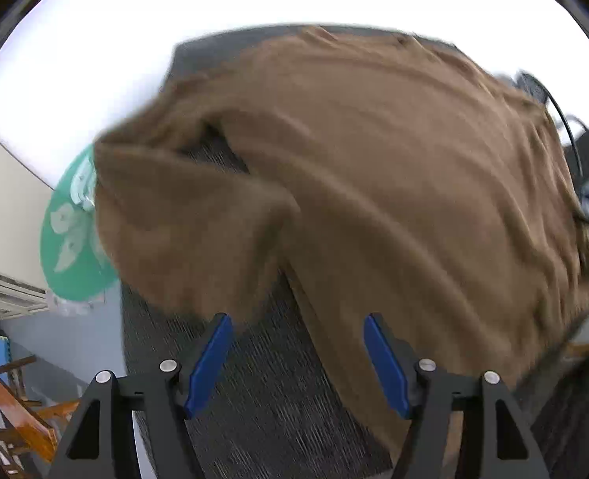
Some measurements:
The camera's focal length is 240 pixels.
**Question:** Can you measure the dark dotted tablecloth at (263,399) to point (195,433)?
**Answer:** Looks like 2.6 in.

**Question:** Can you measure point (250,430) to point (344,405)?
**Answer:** Looks like 2.7 in.

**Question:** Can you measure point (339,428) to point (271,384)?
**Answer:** Looks like 2.3 in.

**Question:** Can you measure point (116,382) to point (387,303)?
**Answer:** Looks like 5.8 in.

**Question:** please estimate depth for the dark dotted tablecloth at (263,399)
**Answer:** Close to 5.4 in.

